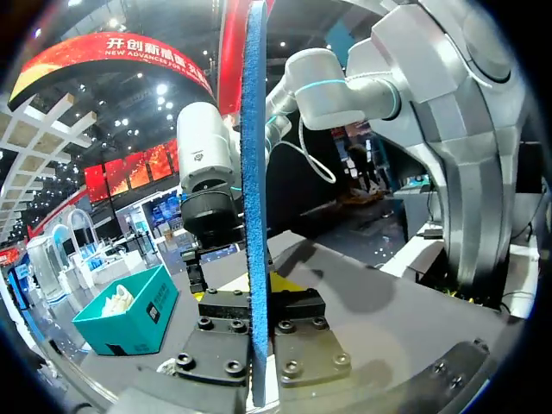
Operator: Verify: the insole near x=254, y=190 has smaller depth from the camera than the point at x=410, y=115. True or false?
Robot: True
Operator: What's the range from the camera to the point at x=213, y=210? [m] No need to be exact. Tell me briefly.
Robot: The depth of the point at x=213, y=210 is 0.20 meters.
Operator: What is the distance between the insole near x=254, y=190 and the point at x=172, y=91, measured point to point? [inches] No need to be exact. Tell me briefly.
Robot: The insole near x=254, y=190 and the point at x=172, y=91 sit about 227 inches from each other.
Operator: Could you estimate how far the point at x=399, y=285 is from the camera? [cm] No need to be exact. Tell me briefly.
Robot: The distance between the lens and the point at x=399, y=285 is 30 centimeters.
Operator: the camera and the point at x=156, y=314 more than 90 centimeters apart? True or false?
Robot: False
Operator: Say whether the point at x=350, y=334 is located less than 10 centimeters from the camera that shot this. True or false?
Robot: False
